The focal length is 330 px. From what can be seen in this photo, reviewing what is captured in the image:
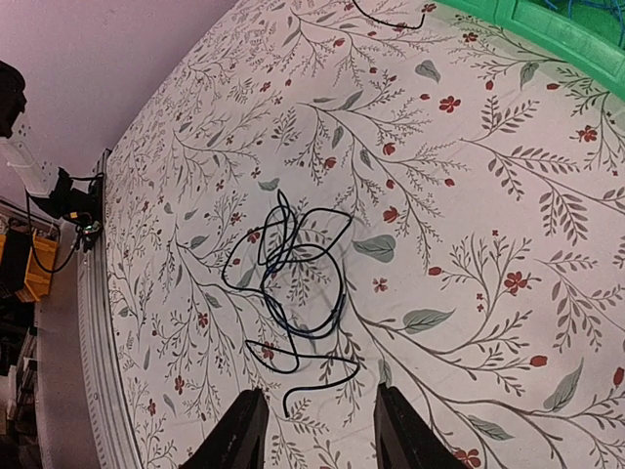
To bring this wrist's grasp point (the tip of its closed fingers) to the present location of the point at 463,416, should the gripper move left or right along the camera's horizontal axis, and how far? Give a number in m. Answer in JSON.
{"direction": "right", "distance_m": 0.083}

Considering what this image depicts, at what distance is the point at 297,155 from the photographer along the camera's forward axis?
30.2cm

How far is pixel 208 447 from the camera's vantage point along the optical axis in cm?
6.2

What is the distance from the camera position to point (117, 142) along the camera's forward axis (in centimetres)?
74.4

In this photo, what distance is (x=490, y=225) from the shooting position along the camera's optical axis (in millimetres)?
186

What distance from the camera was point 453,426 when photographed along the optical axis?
157 mm

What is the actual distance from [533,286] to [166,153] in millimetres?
500

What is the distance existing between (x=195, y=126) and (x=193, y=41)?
38.8 centimetres

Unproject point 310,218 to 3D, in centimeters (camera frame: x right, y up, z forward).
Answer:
(-0.3, 1.1, 26.7)

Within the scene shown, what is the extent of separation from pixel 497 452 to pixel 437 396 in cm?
5.1

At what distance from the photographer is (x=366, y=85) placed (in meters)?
0.28

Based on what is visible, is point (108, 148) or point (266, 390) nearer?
point (266, 390)

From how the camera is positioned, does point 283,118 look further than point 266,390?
Yes

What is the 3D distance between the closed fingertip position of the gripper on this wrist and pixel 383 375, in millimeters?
113

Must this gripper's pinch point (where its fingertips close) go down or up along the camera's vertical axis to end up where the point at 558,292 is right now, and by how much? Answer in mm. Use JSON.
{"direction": "up", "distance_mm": 19}

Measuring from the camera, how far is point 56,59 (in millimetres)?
523

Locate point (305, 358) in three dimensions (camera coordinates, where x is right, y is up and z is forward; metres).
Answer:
(-0.006, -0.090, 0.227)

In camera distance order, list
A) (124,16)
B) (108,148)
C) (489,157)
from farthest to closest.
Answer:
1. (108,148)
2. (124,16)
3. (489,157)

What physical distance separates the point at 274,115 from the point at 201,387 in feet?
0.94

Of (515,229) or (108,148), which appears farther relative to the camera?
(108,148)

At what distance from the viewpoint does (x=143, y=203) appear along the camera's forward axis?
1.526 feet

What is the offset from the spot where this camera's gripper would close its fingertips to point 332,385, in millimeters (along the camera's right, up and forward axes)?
(11, -50, 114)

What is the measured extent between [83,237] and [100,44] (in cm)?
43.5

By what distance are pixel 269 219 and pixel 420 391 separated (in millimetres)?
189

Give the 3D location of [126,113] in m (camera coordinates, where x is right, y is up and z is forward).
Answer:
(-0.470, 0.297, 0.708)

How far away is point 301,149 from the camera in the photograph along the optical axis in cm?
30.3

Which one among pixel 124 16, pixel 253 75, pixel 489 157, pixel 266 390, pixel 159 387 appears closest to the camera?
pixel 489 157
